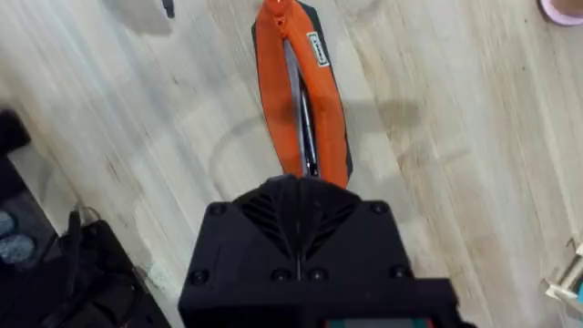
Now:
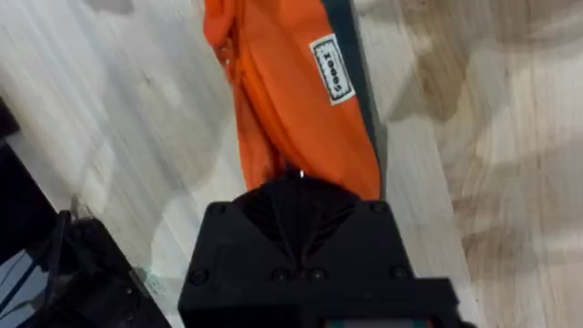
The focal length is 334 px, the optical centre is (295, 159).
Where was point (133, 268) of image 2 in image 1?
[134, 265]
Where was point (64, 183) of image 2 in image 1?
[70, 189]
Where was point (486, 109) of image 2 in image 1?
[395, 75]
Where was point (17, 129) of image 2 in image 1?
[27, 141]
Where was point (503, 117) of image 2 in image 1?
[404, 79]
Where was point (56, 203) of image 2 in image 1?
[54, 214]
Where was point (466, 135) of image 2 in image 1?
[388, 91]
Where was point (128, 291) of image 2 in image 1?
[132, 287]
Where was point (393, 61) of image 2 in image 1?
[344, 54]
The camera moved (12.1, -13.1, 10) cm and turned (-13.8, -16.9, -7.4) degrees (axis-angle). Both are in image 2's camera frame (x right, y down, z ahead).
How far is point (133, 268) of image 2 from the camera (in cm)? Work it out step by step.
Same point in image 1: (134, 265)
Lens distortion: small
Corrected for the turn = (134, 265) rotated by (13.8, 16.9, 7.4) degrees = (241, 163)
Parallax in x = 241 - 133 = 108 px
Pixels from centre = 241 - 295 = -54 px
Depth = (focal length * move right - pixels from centre * move ahead) / parallax = (334 * 12.1 - (-54) * 10) / 108 = (4041.4 - (-540)) / 108 = 4581.4 / 108 = 42.4 cm
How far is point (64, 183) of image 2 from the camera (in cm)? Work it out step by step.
Same point in image 1: (70, 189)
Lens distortion: small
Corrected for the turn = (70, 189) rotated by (13.8, 16.9, 7.4) degrees = (193, 89)
Parallax in x = 193 - 64 = 129 px
Pixels from centre = 193 - 295 = -102 px
Depth = (focal length * move right - pixels from centre * move ahead) / parallax = (334 * 12.1 - (-102) * 10) / 129 = (4041.4 - (-1020)) / 129 = 5061.4 / 129 = 39.2 cm
